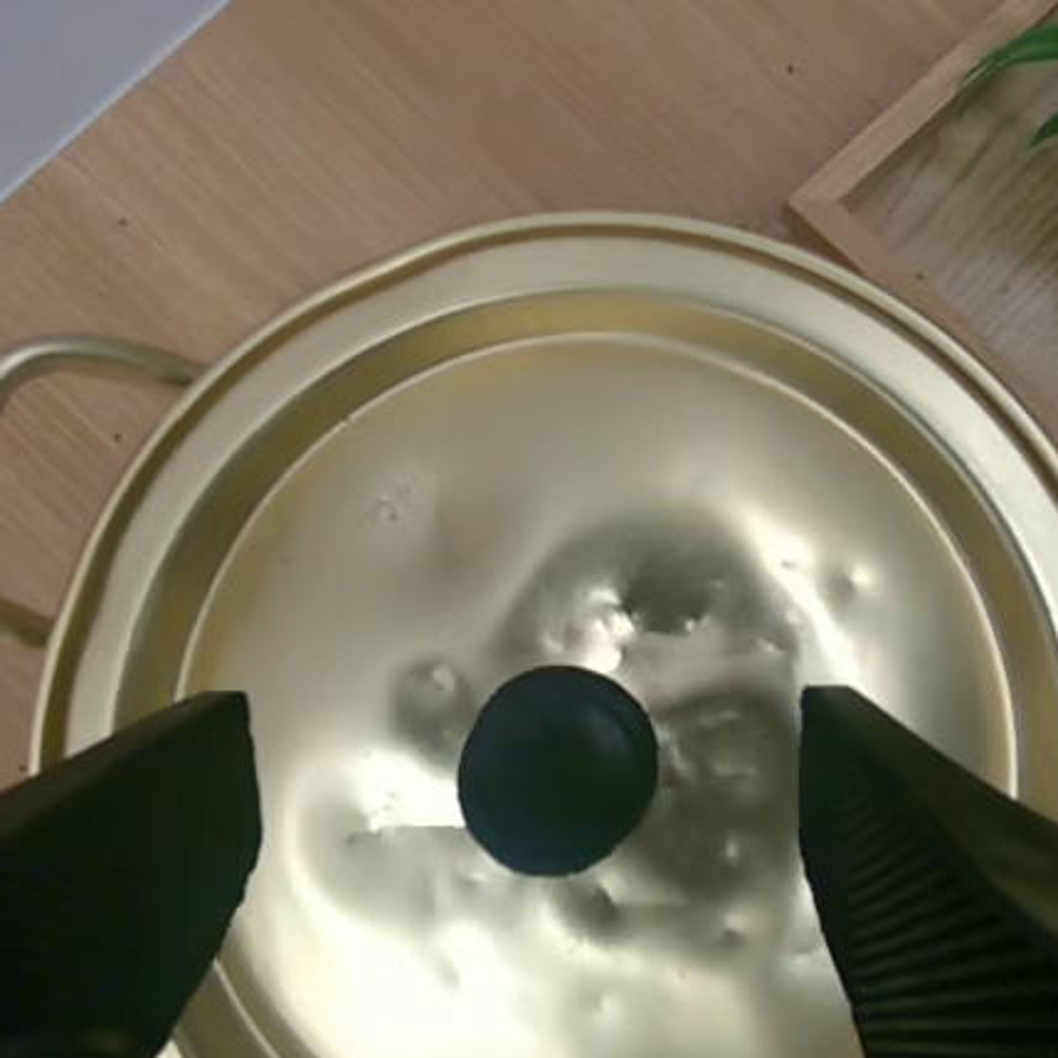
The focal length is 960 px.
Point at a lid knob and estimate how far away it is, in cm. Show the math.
Pixel: (558, 763)
Endpoints: (488, 703), (623, 837)
Apparent size = √((623 − 488)² + (837 − 703)²) = 190 px
Real size ≈ 2.5 cm
Distance from the camera = focal length × real size ÷ apparent size = 960 × 2.5 ÷ 190 = 12.6 cm
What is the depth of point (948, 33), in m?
0.24
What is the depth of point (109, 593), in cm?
15.2
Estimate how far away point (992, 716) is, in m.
0.14
